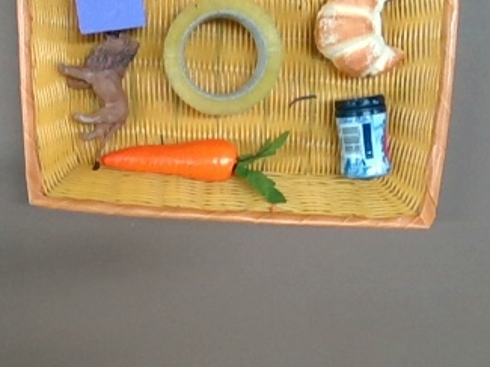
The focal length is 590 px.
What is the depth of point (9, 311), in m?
0.645
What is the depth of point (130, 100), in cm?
59.8
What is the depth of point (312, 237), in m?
0.621
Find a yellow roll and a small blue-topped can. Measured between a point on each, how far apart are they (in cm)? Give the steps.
Yellow roll: pixel (235, 8), depth ≈ 54.8 cm
Small blue-topped can: pixel (359, 117), depth ≈ 55.6 cm
Gap across the image ≈ 15.6 cm
Depth gap = 55.6 − 54.8 = 0.8 cm
Straight-line distance = √(gap across the image² + depth gap²) = √(15.6² + 0.8²) = 15.6 cm
